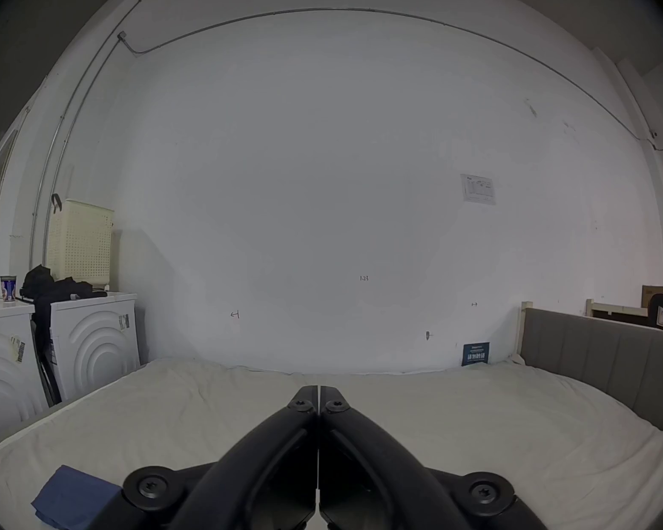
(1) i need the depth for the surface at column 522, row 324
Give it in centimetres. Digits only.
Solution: 106.2
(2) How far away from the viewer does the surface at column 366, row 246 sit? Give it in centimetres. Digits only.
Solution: 116.5
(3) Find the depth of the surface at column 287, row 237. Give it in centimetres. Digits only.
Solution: 116.6
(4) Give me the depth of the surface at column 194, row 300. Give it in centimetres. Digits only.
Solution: 115.4
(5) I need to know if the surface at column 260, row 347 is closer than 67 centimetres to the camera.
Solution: No.
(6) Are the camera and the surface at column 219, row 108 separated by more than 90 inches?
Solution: No.
